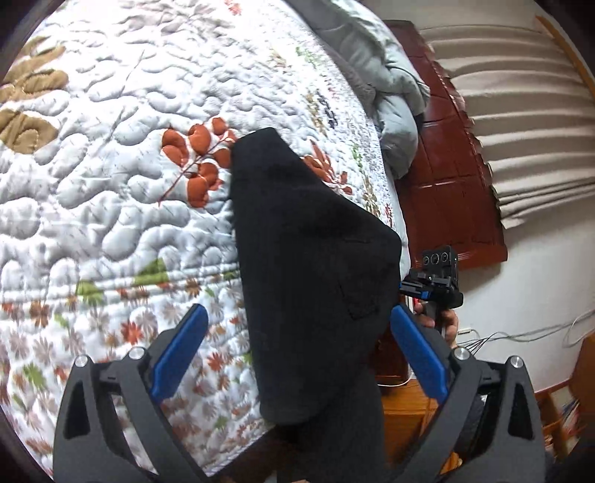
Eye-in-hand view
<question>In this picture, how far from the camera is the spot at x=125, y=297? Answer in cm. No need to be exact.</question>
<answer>Its depth is about 10 cm.</answer>
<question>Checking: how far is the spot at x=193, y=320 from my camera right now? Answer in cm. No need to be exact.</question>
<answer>The spot at x=193, y=320 sits about 10 cm away.</answer>
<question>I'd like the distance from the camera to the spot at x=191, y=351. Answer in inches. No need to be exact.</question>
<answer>Somewhere near 4 in.</answer>
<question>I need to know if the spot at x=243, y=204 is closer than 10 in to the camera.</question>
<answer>Yes.</answer>
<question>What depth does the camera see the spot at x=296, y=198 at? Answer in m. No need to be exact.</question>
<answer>Its depth is about 0.18 m.</answer>
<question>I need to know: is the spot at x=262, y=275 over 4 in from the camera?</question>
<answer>Yes.</answer>
